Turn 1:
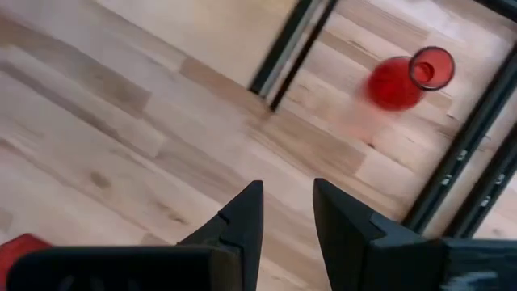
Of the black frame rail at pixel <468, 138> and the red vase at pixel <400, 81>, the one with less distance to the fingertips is the red vase.
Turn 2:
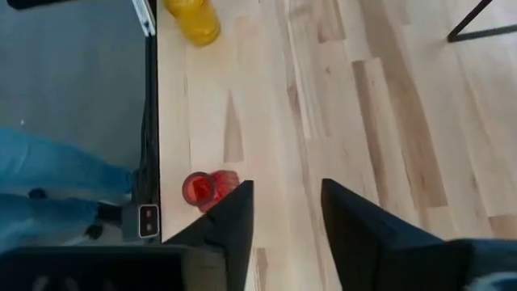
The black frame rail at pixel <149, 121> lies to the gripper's left.
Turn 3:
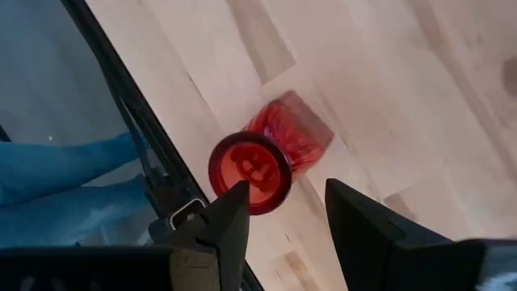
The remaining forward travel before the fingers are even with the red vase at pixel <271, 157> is 0.006 meters.
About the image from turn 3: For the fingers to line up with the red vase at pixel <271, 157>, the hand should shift 0.007 meters left.
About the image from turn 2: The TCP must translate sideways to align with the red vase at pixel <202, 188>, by 0.077 meters left.
